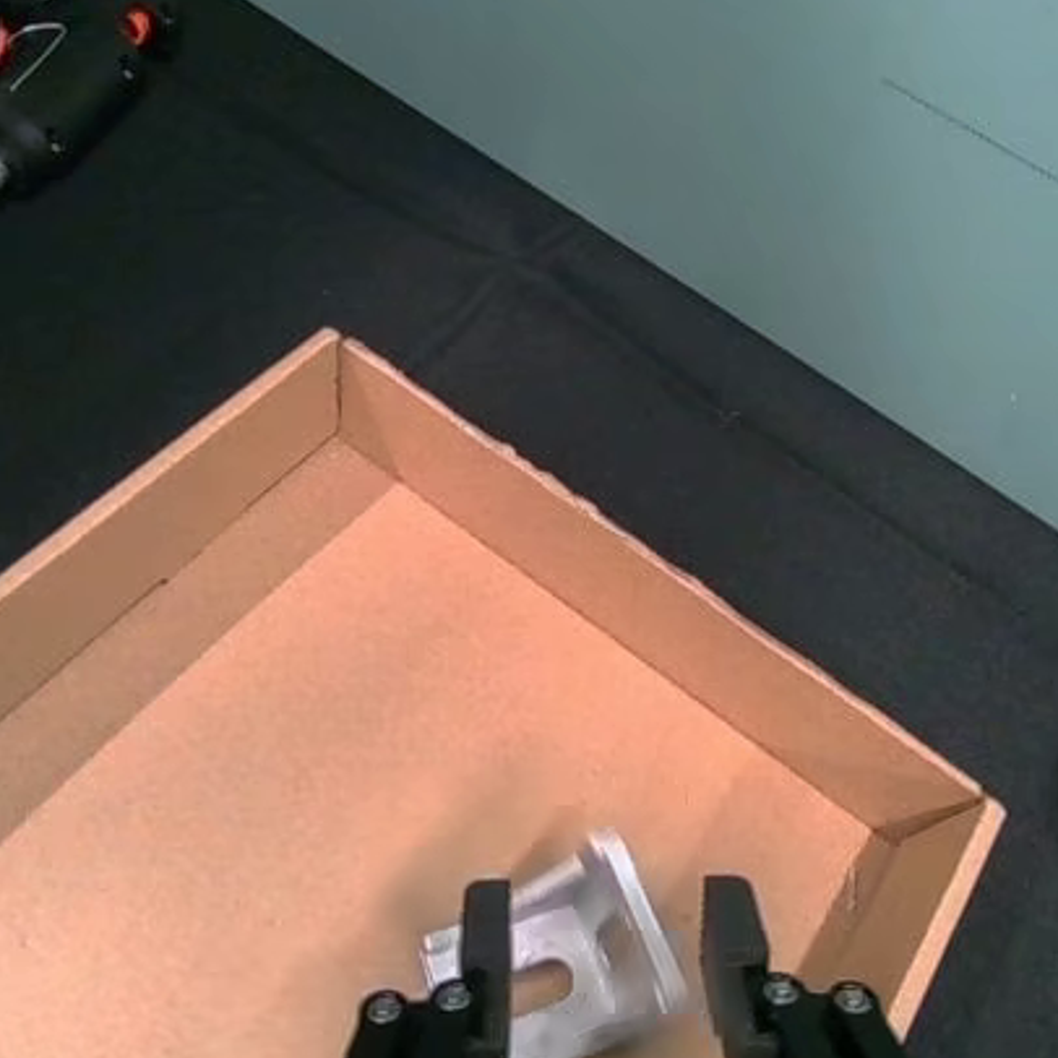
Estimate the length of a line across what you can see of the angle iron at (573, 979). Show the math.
Real size ≈ 3.8 cm
Edges: (530, 883), (605, 1049)
Size in pixels = √((605 - 530)² + (1049 - 883)²) = 182 px
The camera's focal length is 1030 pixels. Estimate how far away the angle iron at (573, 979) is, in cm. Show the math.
Distance = focal length · real size / size in pixels = 1030 · 3.8 / 182 = 21.5 cm
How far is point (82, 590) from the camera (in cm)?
23.3
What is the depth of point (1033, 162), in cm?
52.2
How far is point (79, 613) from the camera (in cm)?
23.7
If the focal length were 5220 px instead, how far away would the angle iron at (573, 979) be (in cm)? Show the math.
Distance = focal length · real size / size in pixels = 5220 · 3.8 / 182 = 109.0 cm
